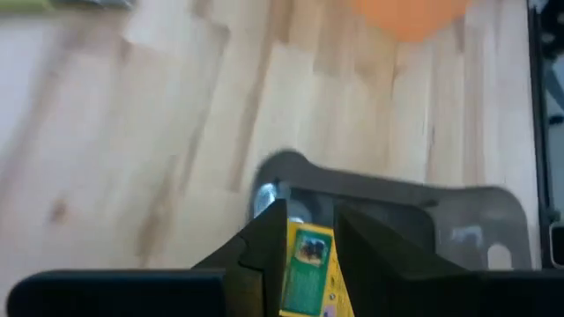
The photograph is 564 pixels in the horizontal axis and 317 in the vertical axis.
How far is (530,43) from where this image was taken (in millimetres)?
411

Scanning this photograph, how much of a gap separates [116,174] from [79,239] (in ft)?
0.187

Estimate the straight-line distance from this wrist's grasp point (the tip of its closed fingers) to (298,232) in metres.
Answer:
0.146

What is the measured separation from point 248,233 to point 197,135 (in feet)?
0.695

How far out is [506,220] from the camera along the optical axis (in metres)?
0.328

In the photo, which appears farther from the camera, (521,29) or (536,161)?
(521,29)

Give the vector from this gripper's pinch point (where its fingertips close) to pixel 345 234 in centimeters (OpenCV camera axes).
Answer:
(0.9, 0.4, -2.1)

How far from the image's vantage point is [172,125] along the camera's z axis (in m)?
0.266

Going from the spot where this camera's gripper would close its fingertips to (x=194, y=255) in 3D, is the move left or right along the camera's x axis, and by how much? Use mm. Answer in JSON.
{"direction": "left", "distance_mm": 86}

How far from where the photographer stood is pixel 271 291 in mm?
70

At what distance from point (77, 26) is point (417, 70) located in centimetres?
37.6

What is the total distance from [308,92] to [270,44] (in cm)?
6.9

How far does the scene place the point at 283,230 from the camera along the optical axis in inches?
3.33

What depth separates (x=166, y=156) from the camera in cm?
25.8

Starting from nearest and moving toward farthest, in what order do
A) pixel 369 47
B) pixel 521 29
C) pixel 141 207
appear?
1. pixel 141 207
2. pixel 369 47
3. pixel 521 29

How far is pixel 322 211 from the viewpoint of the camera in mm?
269

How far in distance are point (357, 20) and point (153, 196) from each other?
313 millimetres

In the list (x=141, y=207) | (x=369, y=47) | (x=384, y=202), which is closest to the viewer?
(x=141, y=207)

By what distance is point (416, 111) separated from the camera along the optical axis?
34.1cm

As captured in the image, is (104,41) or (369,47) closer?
(104,41)

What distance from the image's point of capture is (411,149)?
1.066 ft

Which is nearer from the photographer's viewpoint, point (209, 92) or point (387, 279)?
point (387, 279)

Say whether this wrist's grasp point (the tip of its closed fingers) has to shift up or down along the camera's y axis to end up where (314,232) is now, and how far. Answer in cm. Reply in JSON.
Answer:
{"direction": "down", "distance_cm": 4.4}

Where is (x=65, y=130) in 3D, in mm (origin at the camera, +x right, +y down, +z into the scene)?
(-186, -26, 240)

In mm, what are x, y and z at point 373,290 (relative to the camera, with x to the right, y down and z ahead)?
(22, 32, 70)

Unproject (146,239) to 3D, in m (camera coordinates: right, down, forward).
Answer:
(-0.114, 0.065, 0.234)

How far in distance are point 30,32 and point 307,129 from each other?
27.0cm
